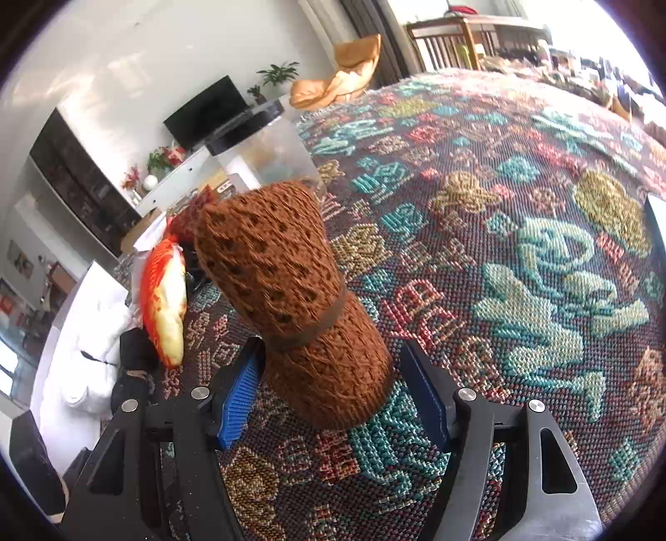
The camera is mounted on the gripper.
The estimated depth of the tabletop at (x=520, y=258) from the camera is 5.2 in.
Seen from the camera, pixel (x=462, y=309) lies at a depth of 5.3 in.
Pixel (x=367, y=389) is at a depth of 4.1 in.
Relative to the camera, pixel (x=426, y=265) sits at a depth of 6.4 in.
Pixel (x=160, y=348) is at a depth of 7.7 in.
A string stretched from the tabletop at (x=520, y=258) to pixel (x=460, y=248) would measure 1.7 in.
Pixel (x=150, y=275) appears at a camera distance of 8.8 in.
